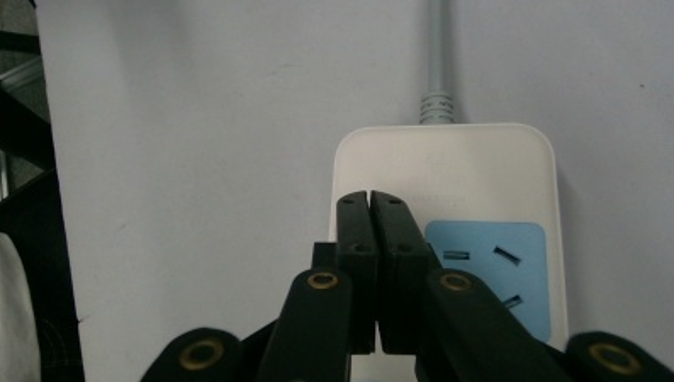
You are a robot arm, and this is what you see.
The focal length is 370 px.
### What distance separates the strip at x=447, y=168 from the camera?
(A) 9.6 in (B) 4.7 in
B

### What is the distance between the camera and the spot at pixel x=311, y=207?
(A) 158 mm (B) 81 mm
A

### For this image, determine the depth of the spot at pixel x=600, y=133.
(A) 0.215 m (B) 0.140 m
B

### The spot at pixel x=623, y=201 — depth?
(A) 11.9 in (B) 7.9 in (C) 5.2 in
C

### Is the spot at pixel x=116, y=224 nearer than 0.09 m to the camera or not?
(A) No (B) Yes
A

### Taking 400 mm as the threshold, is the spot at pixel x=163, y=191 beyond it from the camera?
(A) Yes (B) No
B

